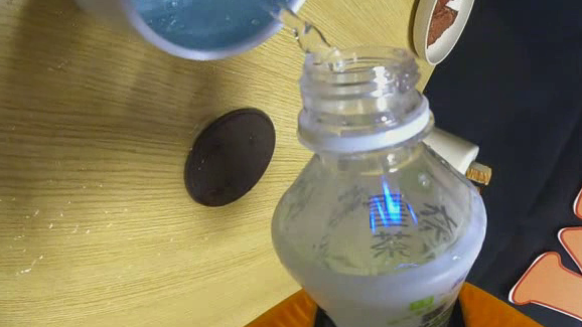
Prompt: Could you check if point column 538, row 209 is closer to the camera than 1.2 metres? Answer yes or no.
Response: Yes.

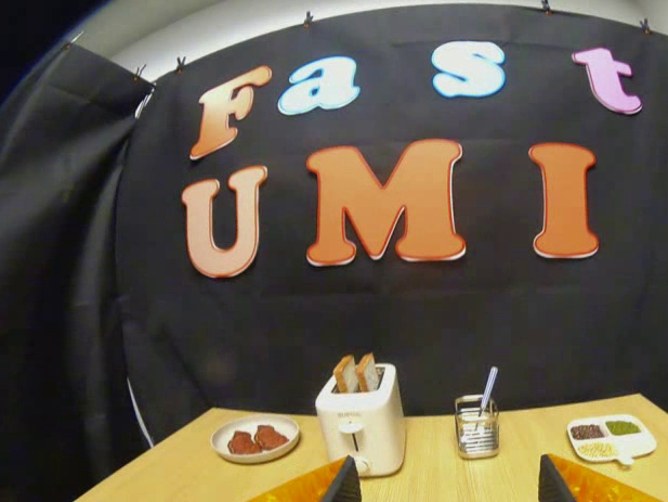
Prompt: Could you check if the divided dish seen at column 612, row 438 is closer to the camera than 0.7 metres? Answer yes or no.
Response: Yes.

